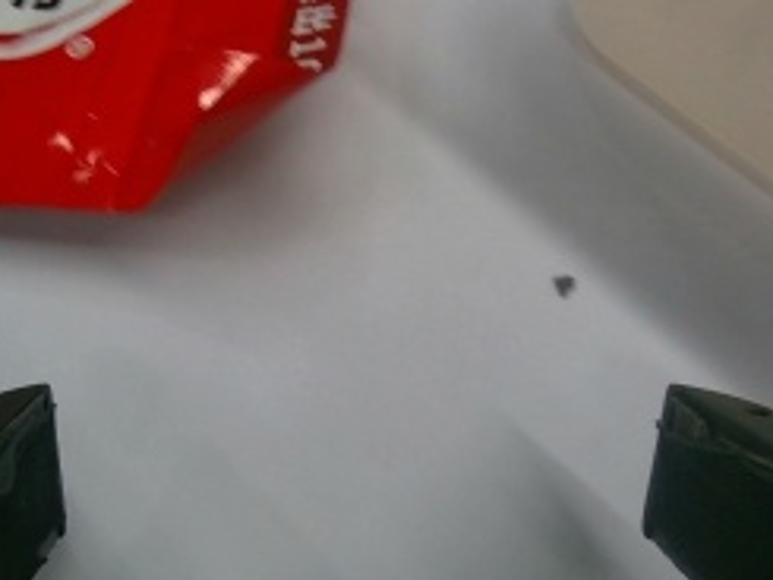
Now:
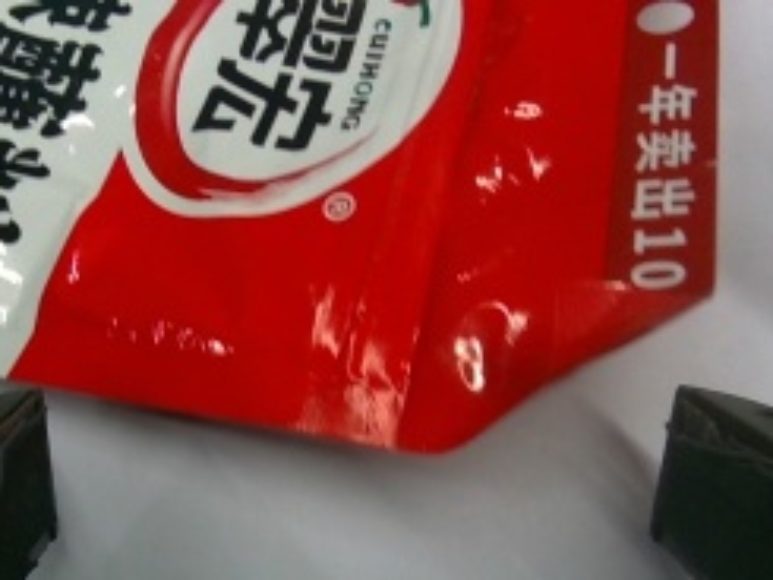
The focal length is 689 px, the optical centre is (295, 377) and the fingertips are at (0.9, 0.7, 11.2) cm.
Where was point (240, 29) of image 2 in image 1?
out of view
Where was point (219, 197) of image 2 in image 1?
out of view
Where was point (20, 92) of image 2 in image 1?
out of view
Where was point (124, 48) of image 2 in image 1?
out of view
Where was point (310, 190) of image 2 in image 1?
[58, 36]
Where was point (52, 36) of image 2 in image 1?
out of view
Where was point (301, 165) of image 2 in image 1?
[52, 18]
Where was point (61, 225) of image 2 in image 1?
out of view
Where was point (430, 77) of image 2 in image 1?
out of view
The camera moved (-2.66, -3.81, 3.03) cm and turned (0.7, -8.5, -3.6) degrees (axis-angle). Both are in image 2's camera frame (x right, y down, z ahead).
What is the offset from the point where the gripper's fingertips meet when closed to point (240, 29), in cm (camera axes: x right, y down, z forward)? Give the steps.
Same point in image 1: out of view, so can't triangulate
Depth: about 13.6 cm
Right of the camera = (x - centre x) * depth / focal length = (240 - 295) * 13.6 / 689 = -1.1 cm
Down from the camera = (y - centre y) * depth / focal length = (29 - 377) * 13.6 / 689 = -6.9 cm
From the fingertips = (right, down, depth) - fingertips = (-1.1, -6.9, 13.6) - (0.9, 0.7, 11.2) = (-2.0, -7.6, 2.4) cm
Between the fingers? no
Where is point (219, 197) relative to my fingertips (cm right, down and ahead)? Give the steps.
Same point in image 1: out of view, so can't triangulate
Depth: about 12.3 cm
Right of the camera = (x - centre x) * depth / focal length = (219 - 295) * 12.3 / 689 = -1.4 cm
Down from the camera = (y - centre y) * depth / focal length = (197 - 377) * 12.3 / 689 = -3.2 cm
From the fingertips = (right, down, depth) - fingertips = (-1.4, -3.2, 12.3) - (0.9, 0.7, 11.2) = (-2.3, -3.9, 1.1) cm
Between the fingers? no
